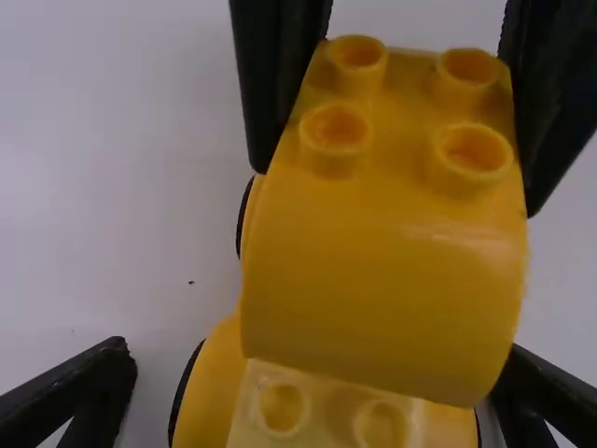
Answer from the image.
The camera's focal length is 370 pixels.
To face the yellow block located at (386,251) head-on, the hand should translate 9 mm right and 51 mm up.
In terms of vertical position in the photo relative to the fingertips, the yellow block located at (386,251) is further up.
